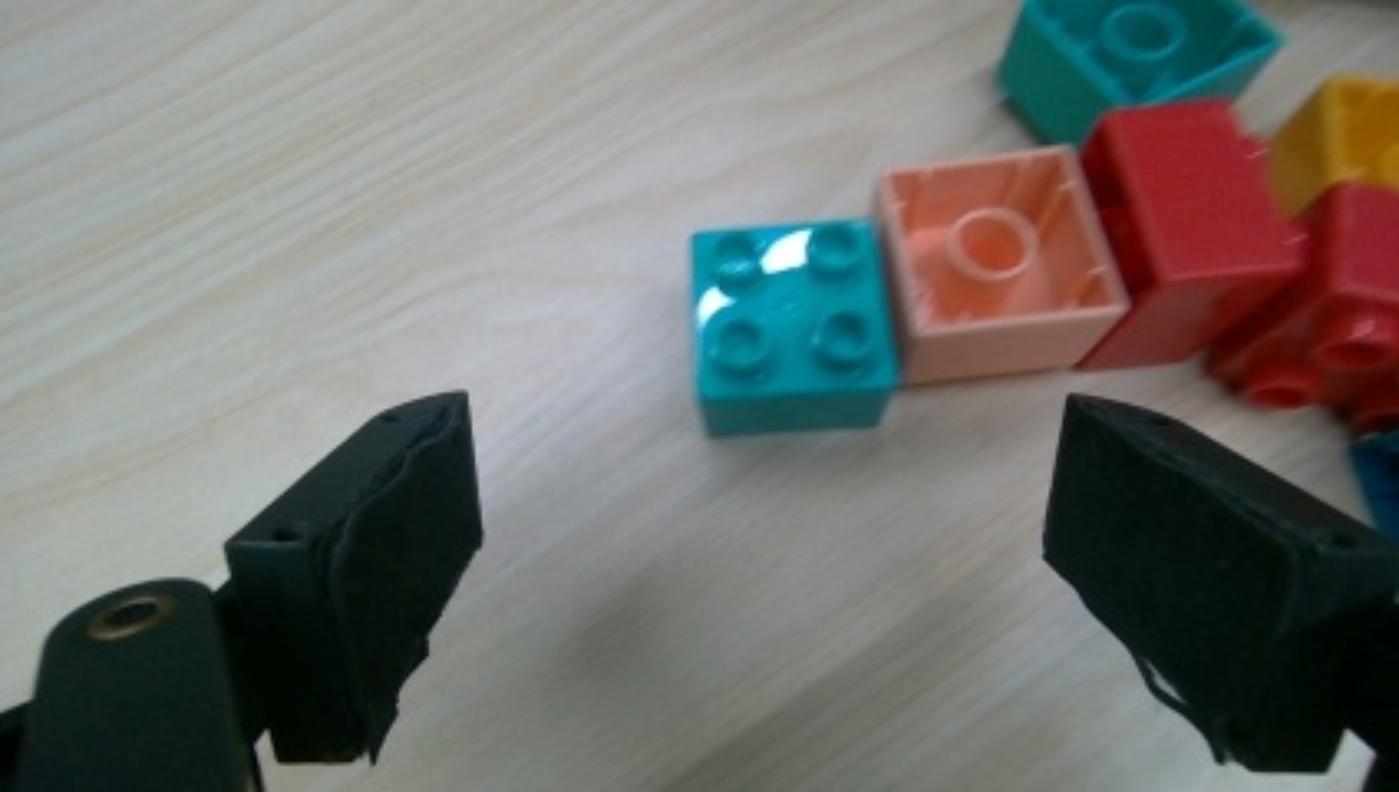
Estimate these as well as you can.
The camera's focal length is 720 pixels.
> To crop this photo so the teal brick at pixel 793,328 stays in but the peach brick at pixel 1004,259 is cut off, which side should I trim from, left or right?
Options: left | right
right
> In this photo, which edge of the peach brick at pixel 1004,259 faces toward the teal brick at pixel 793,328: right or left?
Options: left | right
left
